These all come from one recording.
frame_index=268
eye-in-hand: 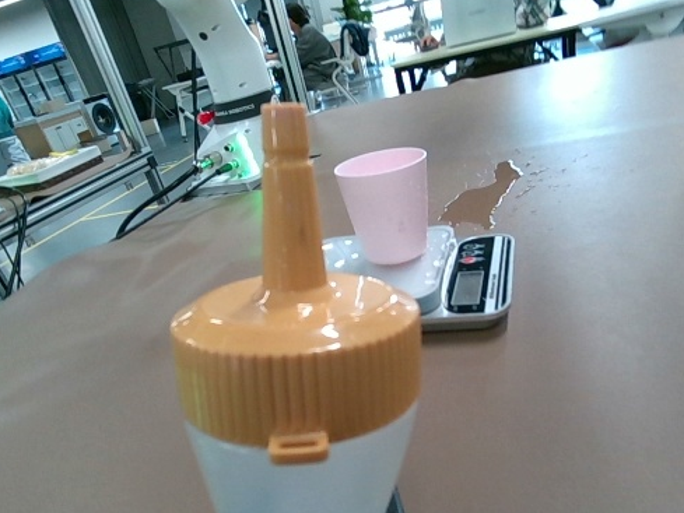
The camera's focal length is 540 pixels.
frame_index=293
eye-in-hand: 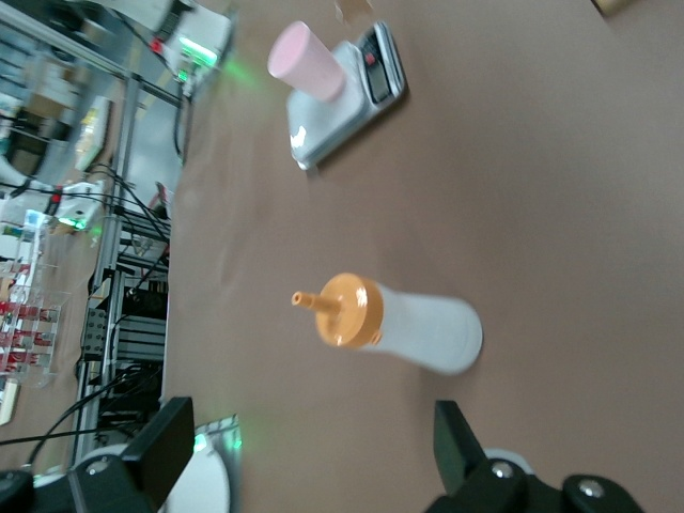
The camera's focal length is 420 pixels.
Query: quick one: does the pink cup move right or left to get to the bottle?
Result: right
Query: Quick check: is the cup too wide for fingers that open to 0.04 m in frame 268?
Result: yes
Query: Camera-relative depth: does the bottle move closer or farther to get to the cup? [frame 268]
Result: farther
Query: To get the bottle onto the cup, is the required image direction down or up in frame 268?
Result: up
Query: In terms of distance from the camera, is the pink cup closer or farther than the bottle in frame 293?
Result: farther
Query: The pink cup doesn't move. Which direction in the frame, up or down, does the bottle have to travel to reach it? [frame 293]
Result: up
